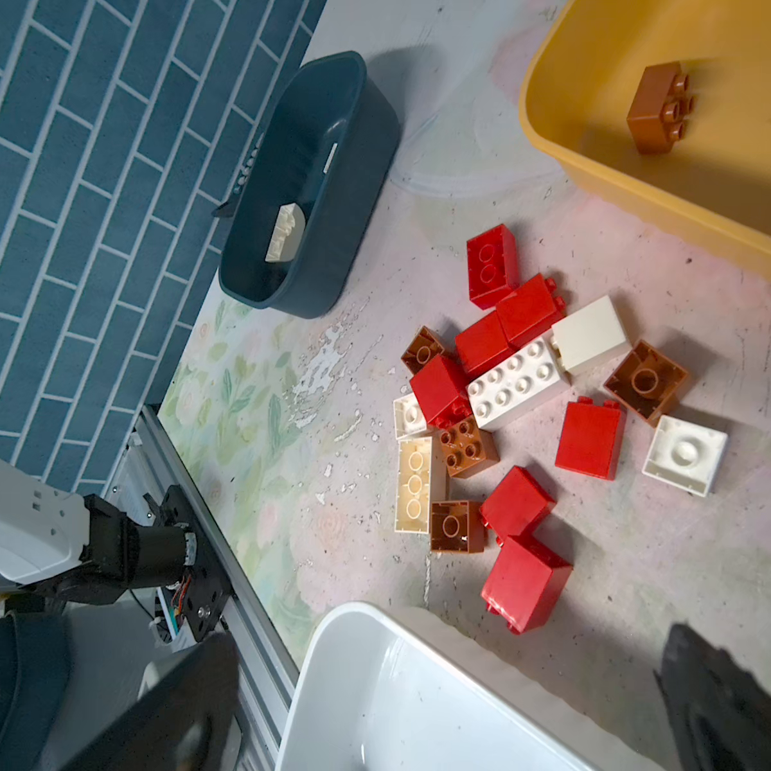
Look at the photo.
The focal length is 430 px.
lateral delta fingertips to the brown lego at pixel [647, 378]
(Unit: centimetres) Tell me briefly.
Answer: About 11.8 cm right.
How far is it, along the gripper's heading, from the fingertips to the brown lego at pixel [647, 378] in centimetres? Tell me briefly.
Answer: Roughly 16.2 cm.
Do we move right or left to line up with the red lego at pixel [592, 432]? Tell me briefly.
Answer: Should be right.
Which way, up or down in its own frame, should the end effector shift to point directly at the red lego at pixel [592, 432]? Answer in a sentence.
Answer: Go down.
